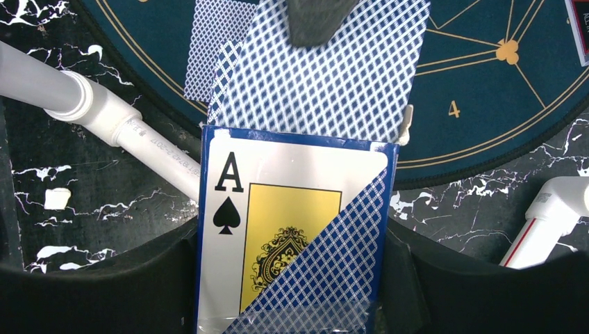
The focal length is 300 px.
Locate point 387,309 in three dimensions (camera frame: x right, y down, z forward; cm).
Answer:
(3.1, 4.6, 9.9)

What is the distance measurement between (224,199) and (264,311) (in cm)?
4.0

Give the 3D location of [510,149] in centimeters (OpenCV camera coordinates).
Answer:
(20.1, -1.9, 27.8)

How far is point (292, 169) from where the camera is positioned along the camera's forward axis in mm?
99

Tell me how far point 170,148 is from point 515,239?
1.043 ft

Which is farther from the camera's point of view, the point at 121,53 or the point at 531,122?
the point at 531,122

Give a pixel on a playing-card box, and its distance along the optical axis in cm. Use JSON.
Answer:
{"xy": [278, 229], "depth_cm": 10.0}

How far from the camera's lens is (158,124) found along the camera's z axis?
25.1cm

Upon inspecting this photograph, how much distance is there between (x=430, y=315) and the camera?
6.9 cm

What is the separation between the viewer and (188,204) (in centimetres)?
25.3

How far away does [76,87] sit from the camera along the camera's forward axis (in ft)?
0.633

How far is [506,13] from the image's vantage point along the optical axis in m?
0.277

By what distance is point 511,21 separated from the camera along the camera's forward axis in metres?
0.277

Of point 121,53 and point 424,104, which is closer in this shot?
point 121,53

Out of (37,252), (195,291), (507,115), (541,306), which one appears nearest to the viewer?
(541,306)

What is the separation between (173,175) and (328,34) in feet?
0.555

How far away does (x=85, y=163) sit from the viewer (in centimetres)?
24.5

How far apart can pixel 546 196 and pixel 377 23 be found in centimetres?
26.3
